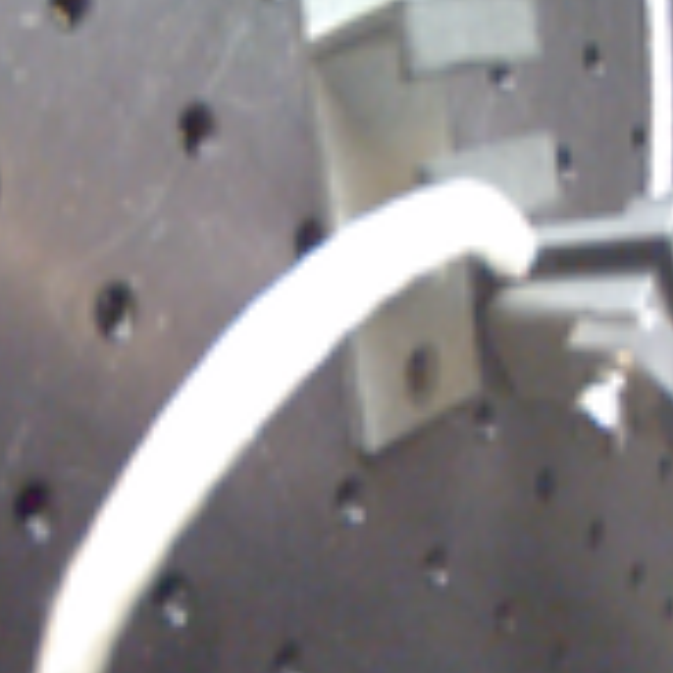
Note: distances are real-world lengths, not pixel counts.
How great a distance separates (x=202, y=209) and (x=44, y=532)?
0.042 meters

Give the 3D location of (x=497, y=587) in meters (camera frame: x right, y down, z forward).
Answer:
(0.033, 0.039, 0.144)

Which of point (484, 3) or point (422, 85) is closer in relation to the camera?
point (484, 3)

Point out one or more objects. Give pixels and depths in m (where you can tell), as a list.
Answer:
- cable (230, 429)
- fixture (381, 72): 0.118 m

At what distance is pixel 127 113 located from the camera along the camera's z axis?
0.322 ft

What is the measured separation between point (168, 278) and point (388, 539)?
0.053 meters

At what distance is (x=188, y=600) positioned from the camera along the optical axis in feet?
0.351

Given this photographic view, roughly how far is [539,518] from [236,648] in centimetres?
7.2

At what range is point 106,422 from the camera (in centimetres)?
9.8

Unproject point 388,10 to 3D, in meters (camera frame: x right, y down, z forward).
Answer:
(0.007, -0.033, 0.094)

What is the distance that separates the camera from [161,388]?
0.102m

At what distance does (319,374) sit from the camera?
0.118 metres

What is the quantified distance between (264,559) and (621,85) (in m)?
0.122

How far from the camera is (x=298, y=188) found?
114 mm

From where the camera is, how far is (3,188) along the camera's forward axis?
0.291 feet

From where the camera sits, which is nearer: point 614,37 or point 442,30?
point 442,30

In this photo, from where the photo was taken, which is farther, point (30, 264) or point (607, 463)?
point (607, 463)

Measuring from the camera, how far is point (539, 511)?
15.0 cm
